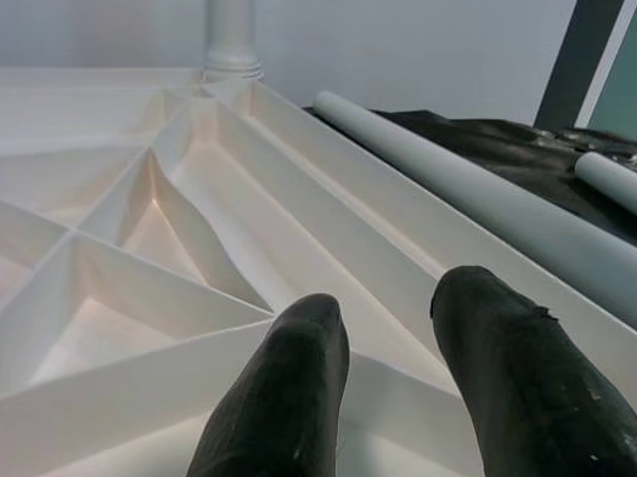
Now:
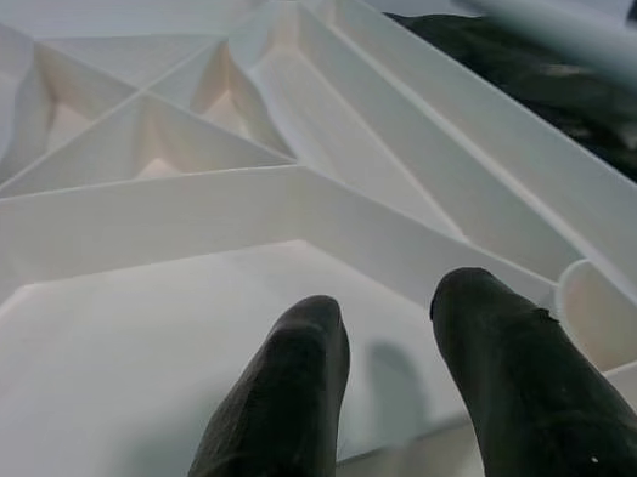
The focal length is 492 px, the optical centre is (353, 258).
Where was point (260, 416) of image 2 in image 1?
on the gripper
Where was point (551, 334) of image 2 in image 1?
on the gripper
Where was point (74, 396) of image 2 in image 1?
out of view
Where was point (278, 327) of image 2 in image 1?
on the gripper
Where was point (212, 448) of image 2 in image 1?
on the gripper
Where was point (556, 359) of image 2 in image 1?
on the gripper
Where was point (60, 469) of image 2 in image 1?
out of view
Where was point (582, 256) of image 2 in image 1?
hidden
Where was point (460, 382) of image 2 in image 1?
on the gripper
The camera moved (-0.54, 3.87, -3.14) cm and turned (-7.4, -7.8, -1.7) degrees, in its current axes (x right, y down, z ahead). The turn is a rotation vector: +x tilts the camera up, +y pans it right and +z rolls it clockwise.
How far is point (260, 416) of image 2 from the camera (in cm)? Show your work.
Same point in image 1: it moves with the camera, so can't triangulate
Estimated depth ≈ 6.2 cm
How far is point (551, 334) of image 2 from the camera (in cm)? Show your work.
Same point in image 1: it moves with the camera, so can't triangulate
Estimated depth ≈ 7.0 cm
